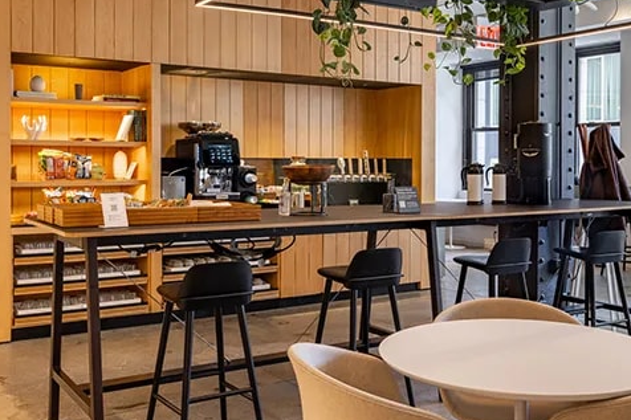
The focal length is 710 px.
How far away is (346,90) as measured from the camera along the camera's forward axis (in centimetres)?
785

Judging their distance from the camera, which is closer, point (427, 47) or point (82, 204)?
point (82, 204)

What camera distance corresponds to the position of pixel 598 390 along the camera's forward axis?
184cm

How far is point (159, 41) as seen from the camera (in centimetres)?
600

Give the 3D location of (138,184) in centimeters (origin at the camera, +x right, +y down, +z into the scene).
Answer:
(-151, -22, 620)

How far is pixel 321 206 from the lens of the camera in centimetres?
395

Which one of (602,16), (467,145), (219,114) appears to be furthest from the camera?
(467,145)

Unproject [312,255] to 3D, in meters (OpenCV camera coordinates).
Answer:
(-0.03, 0.43, 6.96)

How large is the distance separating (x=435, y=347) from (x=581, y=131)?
5.09 meters

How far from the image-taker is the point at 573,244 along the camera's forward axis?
6.22 meters

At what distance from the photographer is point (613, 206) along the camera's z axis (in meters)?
4.97

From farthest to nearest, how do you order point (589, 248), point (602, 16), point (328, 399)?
point (602, 16)
point (589, 248)
point (328, 399)

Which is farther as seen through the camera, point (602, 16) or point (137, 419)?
point (602, 16)

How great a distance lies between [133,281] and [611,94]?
7.73 metres

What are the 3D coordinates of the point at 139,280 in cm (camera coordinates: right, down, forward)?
(-147, 59, 615)

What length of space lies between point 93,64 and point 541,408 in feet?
16.0

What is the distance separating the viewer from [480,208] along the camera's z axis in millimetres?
4583

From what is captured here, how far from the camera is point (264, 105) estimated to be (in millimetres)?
7294

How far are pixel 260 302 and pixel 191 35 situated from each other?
2.51 metres

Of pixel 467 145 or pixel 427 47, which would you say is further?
pixel 467 145

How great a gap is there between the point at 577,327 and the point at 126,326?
439cm

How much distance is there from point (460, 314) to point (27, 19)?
165 inches

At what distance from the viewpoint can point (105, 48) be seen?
5783 millimetres
